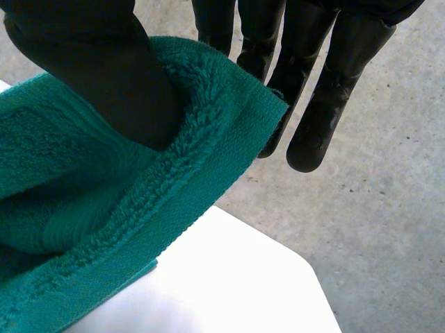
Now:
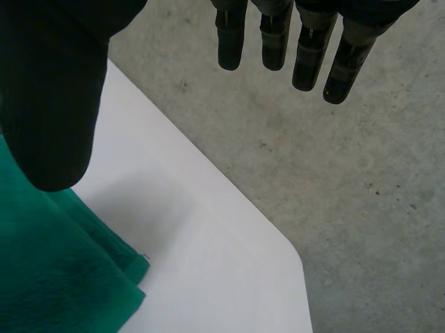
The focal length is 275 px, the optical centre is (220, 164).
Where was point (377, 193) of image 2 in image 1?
[351, 190]
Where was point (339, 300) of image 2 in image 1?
[358, 295]
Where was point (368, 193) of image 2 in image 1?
[344, 192]
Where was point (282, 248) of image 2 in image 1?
[291, 258]
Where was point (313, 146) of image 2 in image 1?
[288, 168]
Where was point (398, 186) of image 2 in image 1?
[365, 180]
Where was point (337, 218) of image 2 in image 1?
[328, 220]
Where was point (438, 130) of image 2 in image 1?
[374, 130]
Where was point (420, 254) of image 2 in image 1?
[405, 232]
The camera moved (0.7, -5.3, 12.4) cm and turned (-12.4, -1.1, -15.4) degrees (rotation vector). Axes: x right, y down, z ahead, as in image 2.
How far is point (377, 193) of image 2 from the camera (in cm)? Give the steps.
In image 1: (351, 190)
Lens distortion: small
Without the rotation = (351, 190) rotated by (12.4, 1.1, 15.4) degrees = (352, 166)
Shift in y = 166 − 193 = -27 px
Pixels from centre = 166 − 164 = 2 px
Depth = (focal length × move down − pixels from centre × move ahead) ÷ shift = (275 × (-5.3) − 2 × 12.4) ÷ (-27) = (-1457.5 − 24.8) ÷ (-27) = -1482.3 ÷ (-27) = 54.9 cm
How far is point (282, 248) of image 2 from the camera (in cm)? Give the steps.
In image 1: (291, 258)
Lens distortion: small
Without the rotation = (291, 258) rotated by (12.4, 1.1, 15.4) degrees = (274, 211)
Shift in y = 211 − 248 = -37 px
Pixels from centre = 211 − 164 = 47 px
Depth = (focal length × move down − pixels from centre × move ahead) ÷ shift = (275 × (-5.3) − 47 × 12.4) ÷ (-37) = (-1457.5 − 582.8) ÷ (-37) = -2040.3 ÷ (-37) = 55.1 cm
